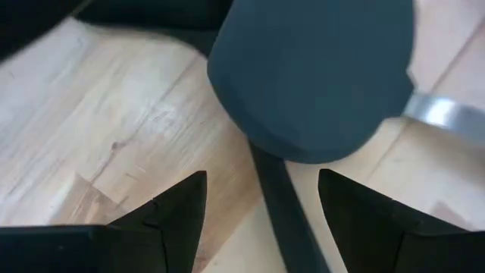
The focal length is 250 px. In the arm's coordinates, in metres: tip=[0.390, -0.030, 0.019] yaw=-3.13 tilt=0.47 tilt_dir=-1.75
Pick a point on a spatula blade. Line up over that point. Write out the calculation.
Spatula blade: at (311, 76)
Spot straight below the gripper: (257, 178)
Offset right in the image ~ 0.022 m
Offset up in the image ~ 0.049 m
Image right, in the arm's axes = (cos(yaw), sin(yaw)) = (cos(-3.13), sin(-3.13)) = (-1.000, -0.012)
Image up, in the arm's axes = (-sin(yaw), cos(yaw)) = (0.012, -1.000)
Move = offset right * image right + offset up * image up = 0.022 * (-1.000, -0.012) + 0.049 * (0.012, -1.000) = (-0.021, -0.049) m
Goal = tip + move = (0.390, -0.030) + (-0.021, -0.049) = (0.369, -0.079) m
Distance to move = sqrt((-0.021)**2 + (-0.049)**2) = 0.053 m
Already lined up (within 0.02 m)? 0.053 >= 0.02, so no
